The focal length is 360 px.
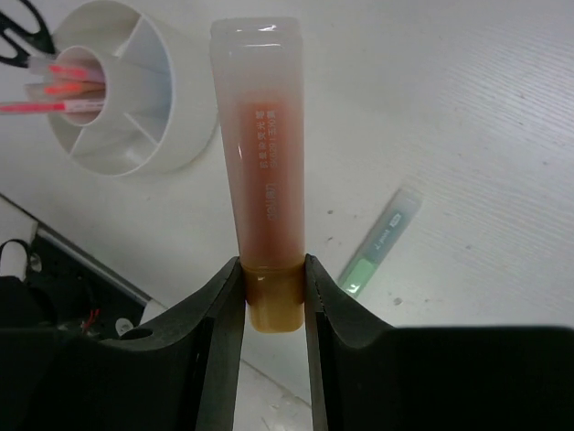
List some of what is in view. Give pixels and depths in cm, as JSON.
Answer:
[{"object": "scissors", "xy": [17, 31], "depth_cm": 30.3}, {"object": "orange marker", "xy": [264, 141], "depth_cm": 10.6}]

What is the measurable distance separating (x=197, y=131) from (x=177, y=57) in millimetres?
68

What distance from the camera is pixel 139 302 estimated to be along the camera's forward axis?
45.6 cm

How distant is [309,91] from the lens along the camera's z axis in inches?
13.66

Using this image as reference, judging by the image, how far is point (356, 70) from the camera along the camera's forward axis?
0.330 m

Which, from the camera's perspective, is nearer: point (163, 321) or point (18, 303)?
point (163, 321)

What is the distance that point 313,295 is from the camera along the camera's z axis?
0.331 feet

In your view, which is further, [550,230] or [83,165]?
[83,165]

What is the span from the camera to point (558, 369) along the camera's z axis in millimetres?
31

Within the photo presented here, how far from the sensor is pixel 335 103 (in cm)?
34.1

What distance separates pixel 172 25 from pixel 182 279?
0.929 ft

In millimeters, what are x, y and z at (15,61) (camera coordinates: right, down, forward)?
(-238, -135, 315)

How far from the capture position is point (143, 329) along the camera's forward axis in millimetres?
76

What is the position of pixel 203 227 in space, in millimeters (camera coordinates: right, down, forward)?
(-95, 13, 410)

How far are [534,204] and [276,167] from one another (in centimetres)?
28.6

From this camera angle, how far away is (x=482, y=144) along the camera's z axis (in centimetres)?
30.7

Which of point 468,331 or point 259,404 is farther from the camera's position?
point 259,404

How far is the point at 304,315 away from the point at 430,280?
0.240 m
